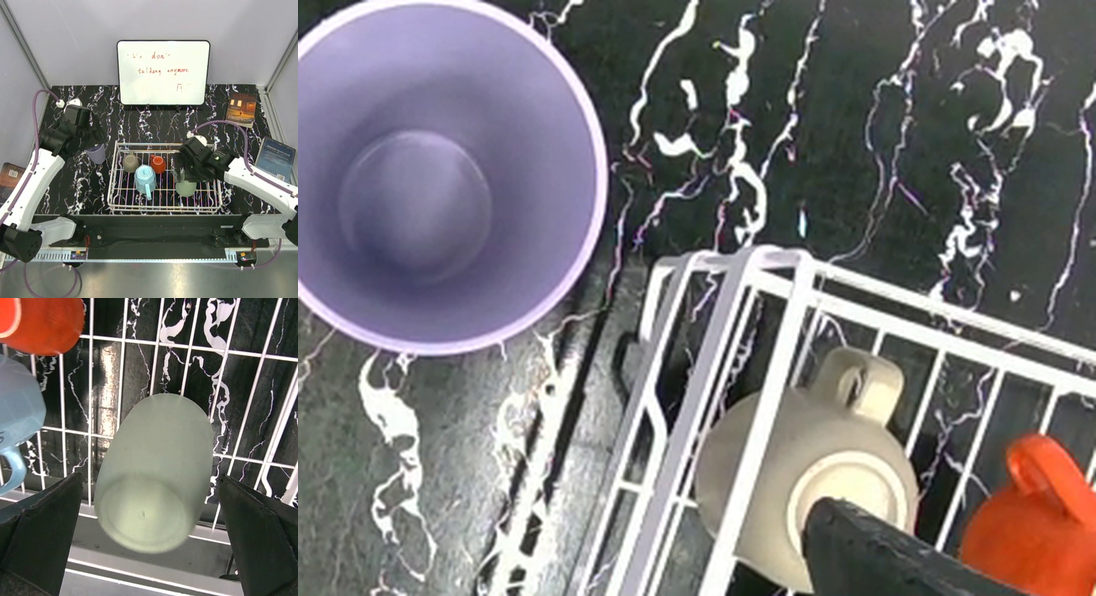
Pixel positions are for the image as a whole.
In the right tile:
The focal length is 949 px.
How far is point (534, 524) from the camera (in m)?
0.38
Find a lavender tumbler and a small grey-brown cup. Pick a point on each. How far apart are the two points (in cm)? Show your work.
Lavender tumbler: at (424, 170), depth: about 35.2 cm
Small grey-brown cup: at (810, 465), depth: about 28.9 cm
Gap in the image plane: about 16.4 cm
Depth gap = 35.2 - 28.9 = 6.3 cm
Total distance = sqrt(gap in the image plane^2 + depth gap^2) = sqrt(16.4^2 + 6.3^2) = 17.6 cm
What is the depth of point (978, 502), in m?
0.41
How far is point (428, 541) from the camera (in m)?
0.37
